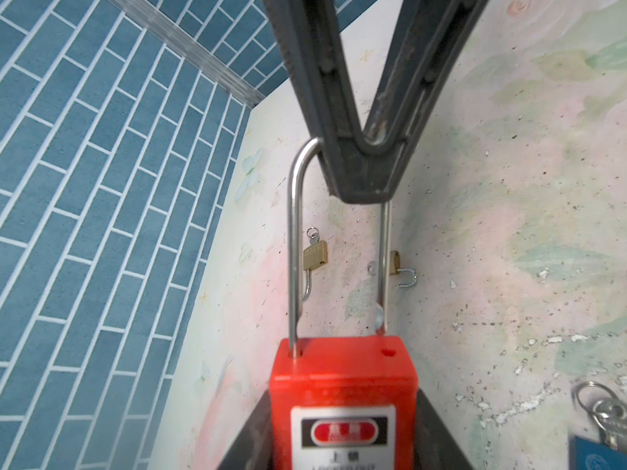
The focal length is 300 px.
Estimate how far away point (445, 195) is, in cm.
27.8
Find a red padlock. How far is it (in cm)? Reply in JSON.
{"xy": [342, 382], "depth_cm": 7.7}
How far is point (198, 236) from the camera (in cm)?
64.7
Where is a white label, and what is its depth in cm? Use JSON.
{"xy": [339, 437], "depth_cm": 7.4}
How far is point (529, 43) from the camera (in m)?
0.27
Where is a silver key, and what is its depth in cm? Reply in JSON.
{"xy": [616, 417], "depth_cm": 15.7}
